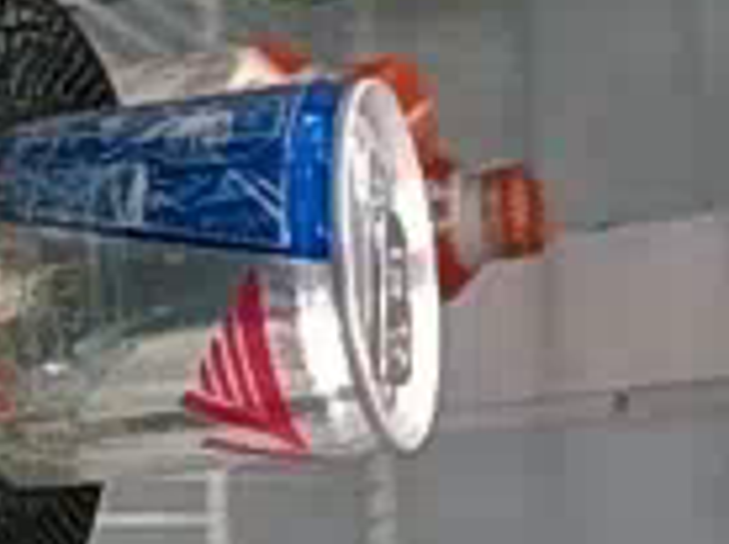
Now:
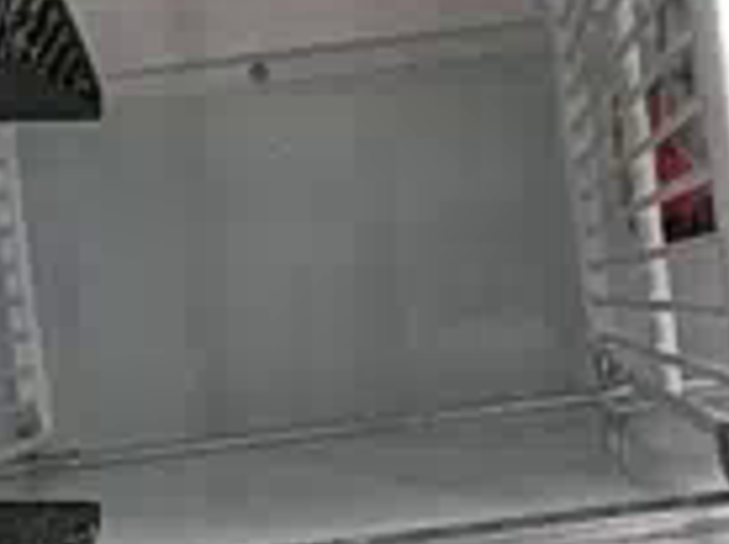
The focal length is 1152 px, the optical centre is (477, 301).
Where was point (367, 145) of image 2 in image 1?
[726, 484]
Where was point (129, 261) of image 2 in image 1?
out of view
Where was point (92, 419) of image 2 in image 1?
out of view
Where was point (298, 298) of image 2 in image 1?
out of view
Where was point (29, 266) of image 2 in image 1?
out of view
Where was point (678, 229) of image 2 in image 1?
out of view
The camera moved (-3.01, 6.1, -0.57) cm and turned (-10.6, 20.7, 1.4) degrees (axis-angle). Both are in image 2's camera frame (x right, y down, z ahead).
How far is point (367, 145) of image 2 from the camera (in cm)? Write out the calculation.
Same point in image 1: (726, 484)
Lens distortion: small
Corrected for the turn = (726, 484) rotated by (10.6, -20.7, -1.4) degrees = (305, 265)
Disparity in y = 265 - 145 = 120 px
Pixels from centre = 265 - 301 = -36 px
Depth = (focal length * move down - pixels from centre * move ahead) / disparity = (1152 * 6.1 - (-36) * (-0.57)) / 120 = (7027.2 - 20.52) / 120 = 7006.68 / 120 = 58.4 cm
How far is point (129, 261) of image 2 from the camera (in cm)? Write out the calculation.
Same point in image 1: out of view, so can't triangulate
Estimated depth ≈ 57.8 cm
